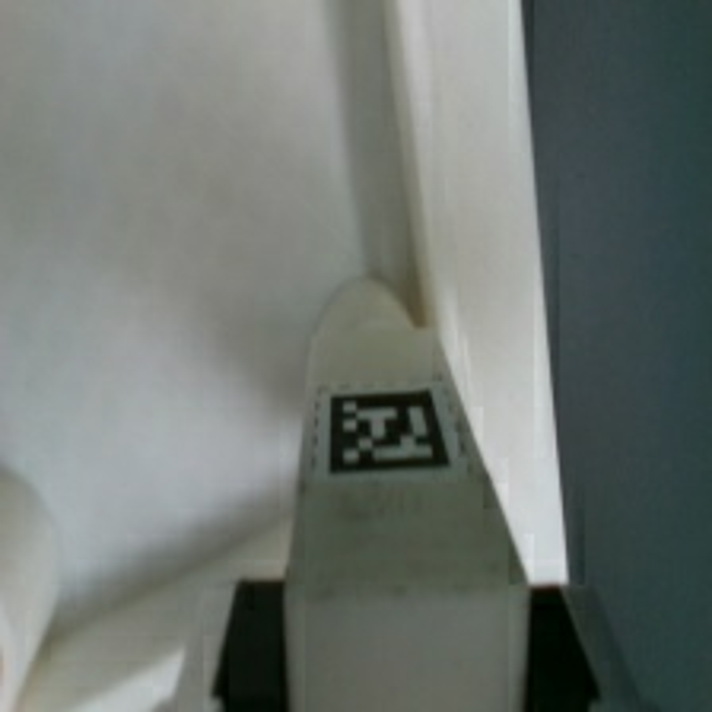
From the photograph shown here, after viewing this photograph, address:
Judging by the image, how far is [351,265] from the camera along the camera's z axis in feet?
0.474

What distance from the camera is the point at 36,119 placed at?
0.132m

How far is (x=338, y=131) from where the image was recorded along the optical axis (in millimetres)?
139

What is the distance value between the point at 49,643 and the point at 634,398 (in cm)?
19.0

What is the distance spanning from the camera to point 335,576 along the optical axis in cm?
6.3

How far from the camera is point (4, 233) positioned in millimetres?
135

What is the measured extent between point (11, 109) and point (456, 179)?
0.115 metres

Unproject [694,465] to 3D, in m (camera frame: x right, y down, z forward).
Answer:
(0.114, 0.022, 0.172)

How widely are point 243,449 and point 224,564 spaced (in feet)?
0.069

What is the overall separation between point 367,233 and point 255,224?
1.23 inches

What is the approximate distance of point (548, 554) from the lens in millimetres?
138

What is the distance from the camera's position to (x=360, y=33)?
5.32 inches

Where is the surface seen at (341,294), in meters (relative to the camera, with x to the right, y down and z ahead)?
(-0.006, -0.009, 0.143)

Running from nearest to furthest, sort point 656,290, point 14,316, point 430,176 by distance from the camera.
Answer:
point 430,176
point 14,316
point 656,290

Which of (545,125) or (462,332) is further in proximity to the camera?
(545,125)

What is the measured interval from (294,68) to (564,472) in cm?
11.3

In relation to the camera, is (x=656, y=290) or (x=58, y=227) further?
(x=656, y=290)

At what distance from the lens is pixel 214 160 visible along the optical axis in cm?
13.7

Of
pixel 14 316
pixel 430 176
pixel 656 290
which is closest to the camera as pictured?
pixel 430 176

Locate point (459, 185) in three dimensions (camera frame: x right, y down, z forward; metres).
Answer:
(0.023, -0.022, 0.118)

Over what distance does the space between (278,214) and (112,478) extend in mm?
66

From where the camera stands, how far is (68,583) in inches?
5.94

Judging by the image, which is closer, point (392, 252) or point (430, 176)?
point (430, 176)
